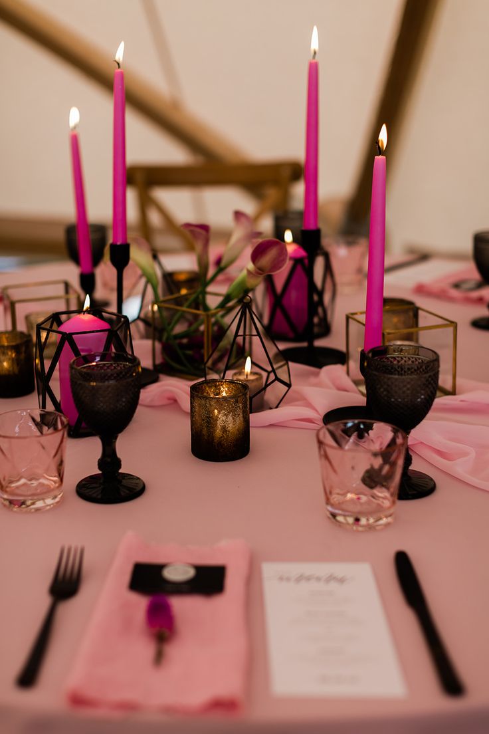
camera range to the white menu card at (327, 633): 1.16 metres
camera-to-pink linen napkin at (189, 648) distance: 1.13 metres
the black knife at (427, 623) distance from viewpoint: 1.16 metres
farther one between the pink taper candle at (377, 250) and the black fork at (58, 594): the pink taper candle
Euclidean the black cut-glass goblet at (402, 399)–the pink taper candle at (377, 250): 0.20 metres
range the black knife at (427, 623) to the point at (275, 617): 0.15 metres
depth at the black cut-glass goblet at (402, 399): 1.39 metres
